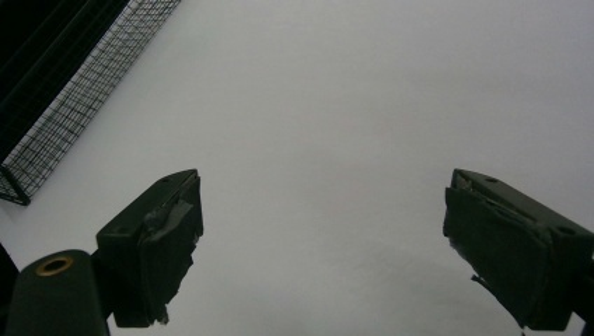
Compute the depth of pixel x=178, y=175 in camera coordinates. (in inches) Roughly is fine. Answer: Approximately 4 in.
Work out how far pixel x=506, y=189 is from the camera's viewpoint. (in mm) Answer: Roughly 79 mm.
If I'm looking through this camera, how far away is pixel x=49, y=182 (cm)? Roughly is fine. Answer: Pixel x=49, y=182 sits about 36 cm away.
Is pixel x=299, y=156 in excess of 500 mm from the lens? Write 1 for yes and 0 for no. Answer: 0
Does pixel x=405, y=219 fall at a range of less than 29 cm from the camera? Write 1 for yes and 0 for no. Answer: 1
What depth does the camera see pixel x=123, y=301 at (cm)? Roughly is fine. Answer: Close to 7 cm.
